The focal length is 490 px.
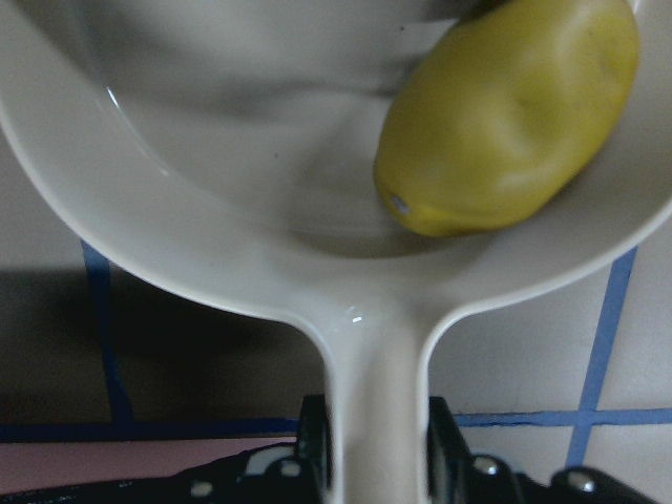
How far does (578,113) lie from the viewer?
5.67 inches

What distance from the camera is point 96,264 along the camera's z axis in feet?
0.71

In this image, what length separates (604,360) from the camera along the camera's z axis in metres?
0.24

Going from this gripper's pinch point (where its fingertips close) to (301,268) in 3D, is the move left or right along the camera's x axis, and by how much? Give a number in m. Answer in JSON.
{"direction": "left", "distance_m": 0.025}

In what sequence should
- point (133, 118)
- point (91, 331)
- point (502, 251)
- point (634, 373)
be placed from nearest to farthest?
point (502, 251) → point (133, 118) → point (91, 331) → point (634, 373)

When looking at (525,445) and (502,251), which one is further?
(525,445)

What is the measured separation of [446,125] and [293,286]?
0.232 feet

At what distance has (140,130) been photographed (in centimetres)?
18.6

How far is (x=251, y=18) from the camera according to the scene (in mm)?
176

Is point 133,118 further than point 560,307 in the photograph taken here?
No

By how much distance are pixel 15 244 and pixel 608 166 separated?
0.23 m

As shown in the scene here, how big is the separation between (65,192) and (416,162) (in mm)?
105

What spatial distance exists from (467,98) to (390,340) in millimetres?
76

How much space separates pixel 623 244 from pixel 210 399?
0.631ft

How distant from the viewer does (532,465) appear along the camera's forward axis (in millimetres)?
266

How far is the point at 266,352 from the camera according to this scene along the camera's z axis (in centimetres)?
23.4

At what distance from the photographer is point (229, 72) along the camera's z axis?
0.18m

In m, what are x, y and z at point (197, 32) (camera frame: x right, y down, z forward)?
(-0.051, -0.080, 0.177)

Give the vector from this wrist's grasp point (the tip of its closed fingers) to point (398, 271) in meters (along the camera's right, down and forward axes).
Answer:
(0.010, -0.051, 0.016)

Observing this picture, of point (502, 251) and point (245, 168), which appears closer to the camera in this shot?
point (502, 251)

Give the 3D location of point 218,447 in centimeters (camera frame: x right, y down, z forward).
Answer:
(-6.1, 10.0, 24.9)

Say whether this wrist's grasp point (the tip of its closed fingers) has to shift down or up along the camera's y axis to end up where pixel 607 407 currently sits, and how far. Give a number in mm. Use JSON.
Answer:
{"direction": "down", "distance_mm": 24}

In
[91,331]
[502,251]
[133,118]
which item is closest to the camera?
[502,251]

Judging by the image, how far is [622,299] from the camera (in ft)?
0.77

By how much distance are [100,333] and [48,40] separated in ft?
0.42

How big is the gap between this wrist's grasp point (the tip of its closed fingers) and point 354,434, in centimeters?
2.2

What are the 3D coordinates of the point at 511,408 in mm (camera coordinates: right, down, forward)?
(90, 81, 253)
